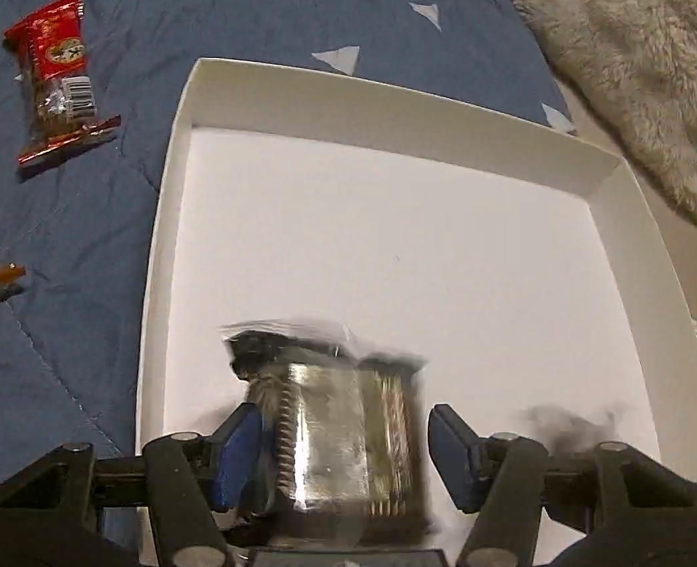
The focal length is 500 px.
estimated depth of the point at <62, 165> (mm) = 243
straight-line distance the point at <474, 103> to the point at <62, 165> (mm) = 304
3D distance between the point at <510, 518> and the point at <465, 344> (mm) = 204
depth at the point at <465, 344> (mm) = 271
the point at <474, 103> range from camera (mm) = 374
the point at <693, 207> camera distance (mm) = 447
